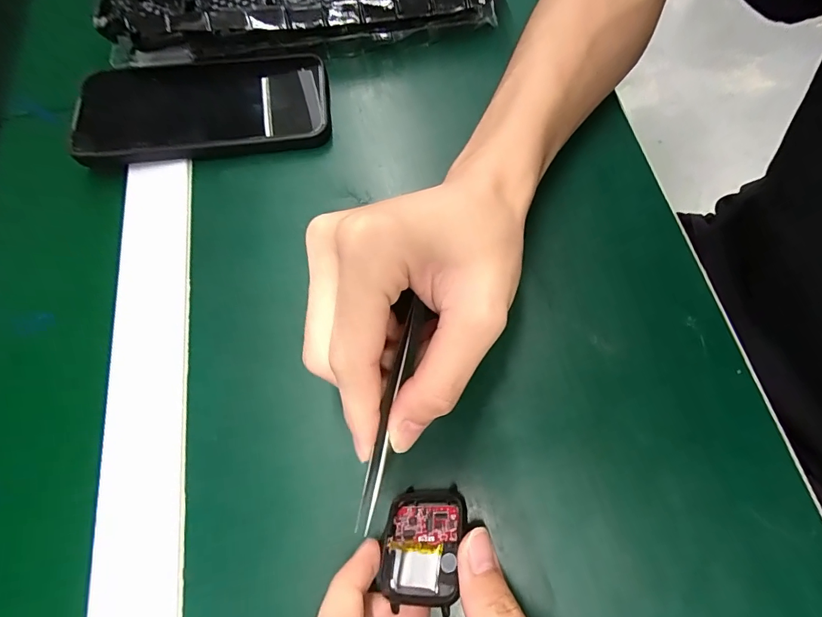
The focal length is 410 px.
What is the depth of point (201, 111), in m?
0.276
